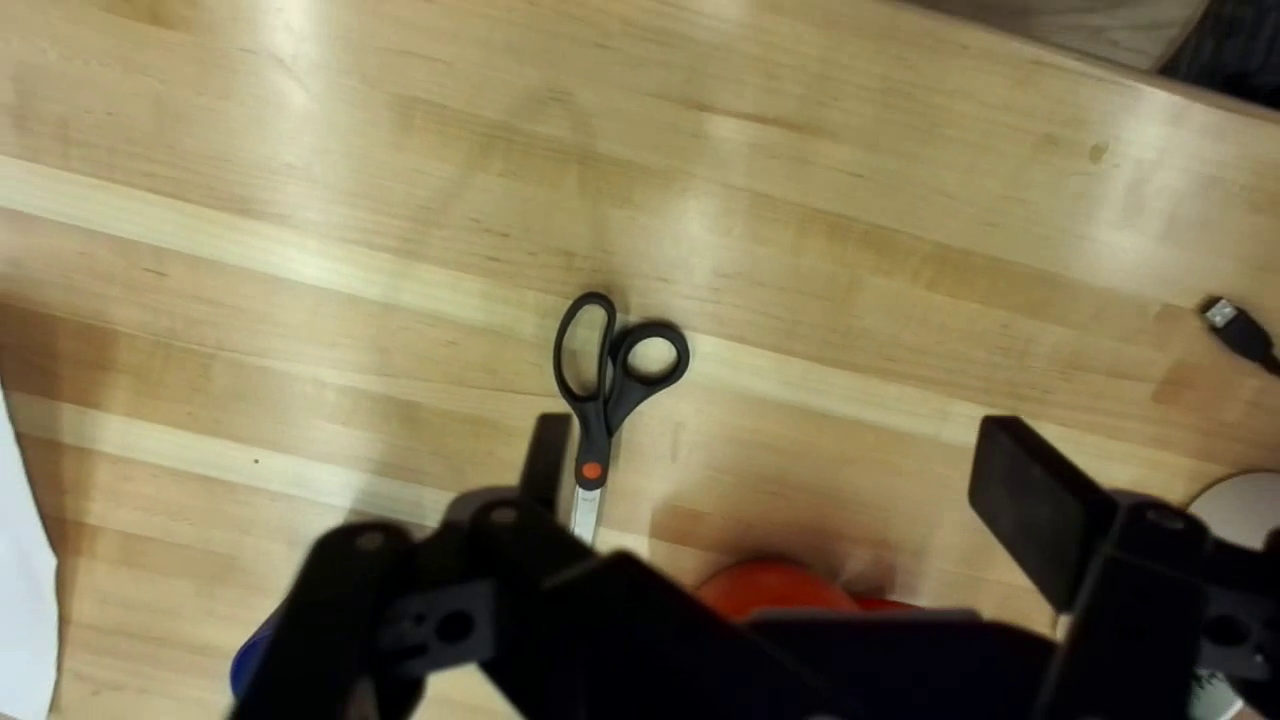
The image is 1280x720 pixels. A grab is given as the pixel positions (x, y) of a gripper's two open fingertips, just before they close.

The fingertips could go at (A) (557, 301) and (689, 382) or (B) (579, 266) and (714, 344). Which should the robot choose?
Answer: A

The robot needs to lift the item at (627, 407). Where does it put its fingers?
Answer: [[544, 309], [669, 404]]

